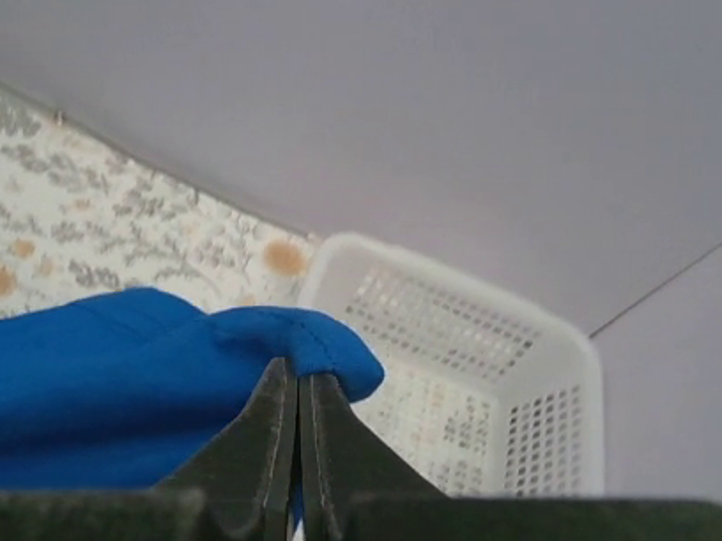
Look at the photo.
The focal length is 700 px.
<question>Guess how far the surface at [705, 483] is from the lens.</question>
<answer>47 centimetres.</answer>
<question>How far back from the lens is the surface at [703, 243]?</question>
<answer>59 centimetres.</answer>
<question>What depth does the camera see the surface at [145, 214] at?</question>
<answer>64 centimetres.</answer>
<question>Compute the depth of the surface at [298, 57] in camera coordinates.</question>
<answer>57 centimetres.</answer>
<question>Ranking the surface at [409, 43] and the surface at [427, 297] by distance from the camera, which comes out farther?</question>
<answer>The surface at [427, 297].</answer>
